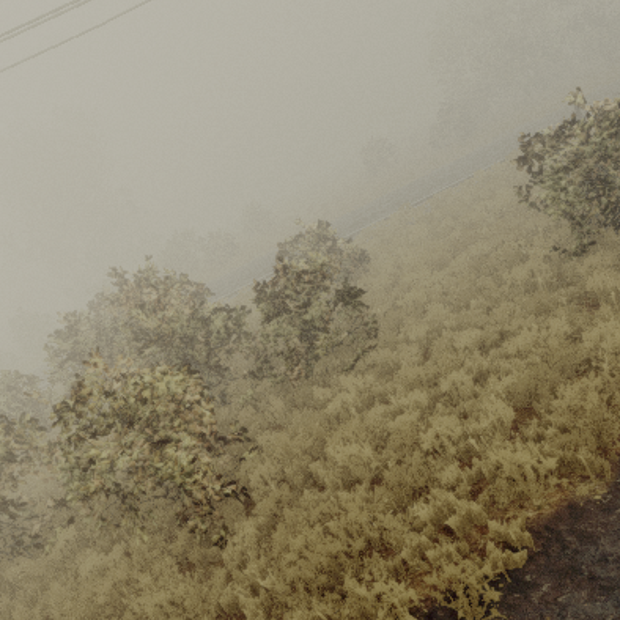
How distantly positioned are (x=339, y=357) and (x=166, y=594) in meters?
6.26

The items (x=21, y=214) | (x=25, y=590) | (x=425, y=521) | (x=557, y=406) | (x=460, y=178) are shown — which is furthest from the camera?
(x=21, y=214)

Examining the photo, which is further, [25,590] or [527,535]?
[25,590]

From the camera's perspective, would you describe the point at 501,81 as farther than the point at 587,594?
Yes

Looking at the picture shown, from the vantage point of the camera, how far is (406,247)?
17044 millimetres

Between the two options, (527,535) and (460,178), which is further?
(460,178)

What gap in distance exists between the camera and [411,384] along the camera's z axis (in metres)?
8.69

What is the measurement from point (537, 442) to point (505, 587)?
1.74 metres

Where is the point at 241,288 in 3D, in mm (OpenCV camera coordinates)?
(-3357, -926, 23827)

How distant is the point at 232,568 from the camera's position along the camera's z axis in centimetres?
607

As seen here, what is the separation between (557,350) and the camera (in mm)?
7468

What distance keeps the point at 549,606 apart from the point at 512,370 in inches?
155

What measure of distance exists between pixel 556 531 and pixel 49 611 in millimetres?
6735

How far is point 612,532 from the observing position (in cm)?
500

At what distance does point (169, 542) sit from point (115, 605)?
1112mm

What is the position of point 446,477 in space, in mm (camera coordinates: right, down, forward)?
(1604, 2042, 6140)

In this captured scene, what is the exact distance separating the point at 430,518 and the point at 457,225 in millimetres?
12734

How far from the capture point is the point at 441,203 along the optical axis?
21.3 meters

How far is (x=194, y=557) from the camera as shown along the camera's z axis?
6.41 metres

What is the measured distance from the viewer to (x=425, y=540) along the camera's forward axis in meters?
5.36

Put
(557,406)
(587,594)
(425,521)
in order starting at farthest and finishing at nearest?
(557,406) > (425,521) > (587,594)

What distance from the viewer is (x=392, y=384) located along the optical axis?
28.8ft

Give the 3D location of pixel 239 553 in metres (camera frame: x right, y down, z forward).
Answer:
(-0.94, 3.23, 6.32)
